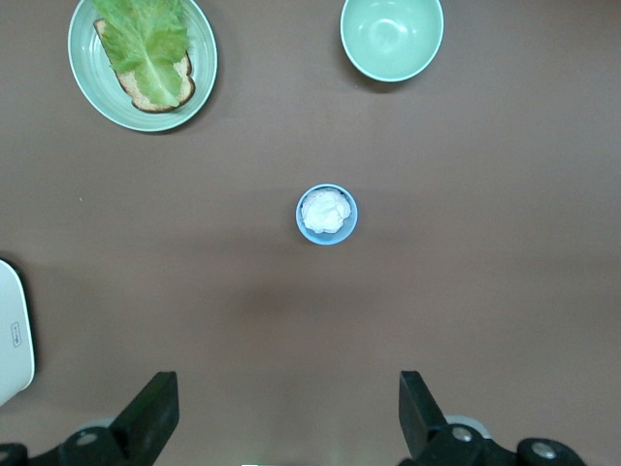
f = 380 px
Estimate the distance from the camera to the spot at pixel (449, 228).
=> Around 59.4 centimeters
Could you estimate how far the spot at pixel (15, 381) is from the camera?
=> Around 57.1 centimeters
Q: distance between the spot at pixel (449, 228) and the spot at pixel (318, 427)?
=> Around 41.3 centimeters
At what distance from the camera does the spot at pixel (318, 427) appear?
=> Around 66.3 centimeters
